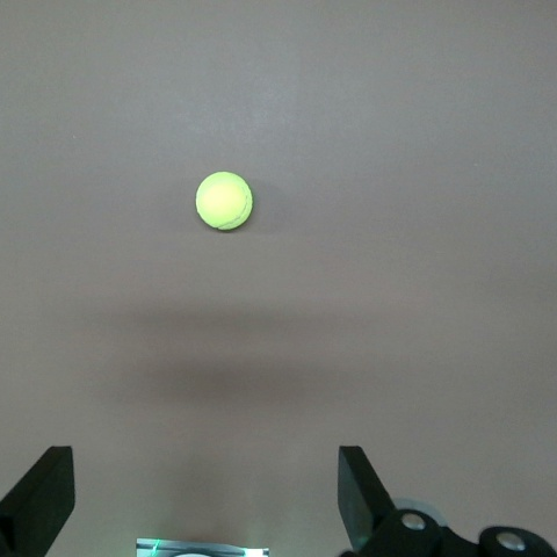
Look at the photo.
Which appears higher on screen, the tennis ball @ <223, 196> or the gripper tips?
the tennis ball @ <223, 196>
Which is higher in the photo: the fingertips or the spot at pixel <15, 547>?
the fingertips
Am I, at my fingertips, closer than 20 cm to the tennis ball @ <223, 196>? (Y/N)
N
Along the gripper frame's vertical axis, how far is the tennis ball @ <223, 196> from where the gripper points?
up: 12.9 cm
